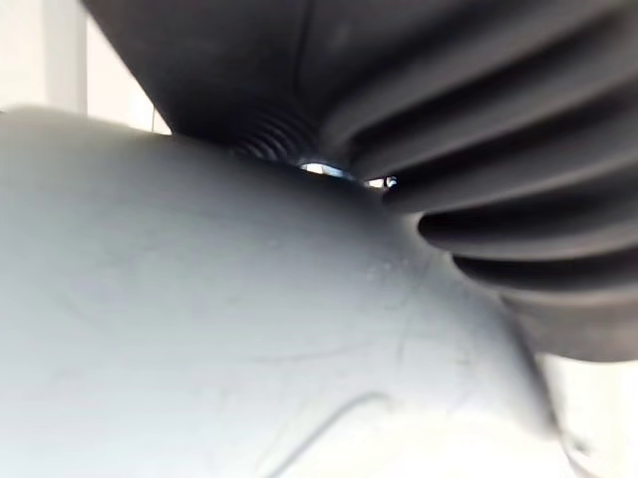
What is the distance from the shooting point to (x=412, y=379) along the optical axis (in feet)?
0.228

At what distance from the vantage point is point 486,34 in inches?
1.64

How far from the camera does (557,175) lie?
0.158 ft

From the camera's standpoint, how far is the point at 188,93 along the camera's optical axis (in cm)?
6.9

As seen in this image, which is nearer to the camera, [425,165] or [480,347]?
[425,165]

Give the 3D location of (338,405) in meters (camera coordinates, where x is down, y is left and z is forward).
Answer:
(0.032, -0.002, 0.061)

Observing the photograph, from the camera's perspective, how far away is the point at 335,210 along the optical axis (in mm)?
77

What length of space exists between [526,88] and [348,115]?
29 millimetres

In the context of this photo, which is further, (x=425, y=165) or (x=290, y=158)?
(x=290, y=158)

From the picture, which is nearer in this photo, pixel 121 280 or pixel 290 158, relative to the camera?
pixel 121 280

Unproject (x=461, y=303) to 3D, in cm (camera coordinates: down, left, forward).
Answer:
(1.5, -3.7, 8.3)

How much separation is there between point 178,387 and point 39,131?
0.064 meters

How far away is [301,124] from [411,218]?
0.126 ft

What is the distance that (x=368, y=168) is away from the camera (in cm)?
6.4

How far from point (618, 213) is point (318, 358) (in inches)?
2.32

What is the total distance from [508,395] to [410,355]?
0.034m

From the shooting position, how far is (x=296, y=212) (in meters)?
0.074

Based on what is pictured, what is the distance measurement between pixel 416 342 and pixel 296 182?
0.163ft

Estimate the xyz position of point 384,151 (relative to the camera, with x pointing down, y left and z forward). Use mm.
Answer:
(-19, -11, 61)

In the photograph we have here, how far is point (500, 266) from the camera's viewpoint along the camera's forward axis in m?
0.068

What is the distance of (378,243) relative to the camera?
0.078 m
